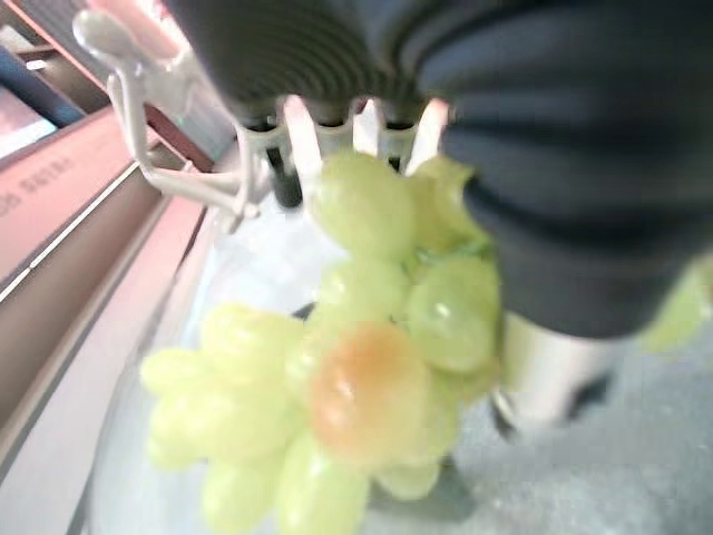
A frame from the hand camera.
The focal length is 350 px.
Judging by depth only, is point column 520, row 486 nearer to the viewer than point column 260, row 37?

no

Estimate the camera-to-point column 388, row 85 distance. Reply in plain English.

Roughly 8.3 centimetres.

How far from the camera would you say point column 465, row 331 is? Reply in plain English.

Maybe 7.8 centimetres.

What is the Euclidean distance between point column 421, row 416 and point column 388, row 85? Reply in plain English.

Around 7.7 centimetres.

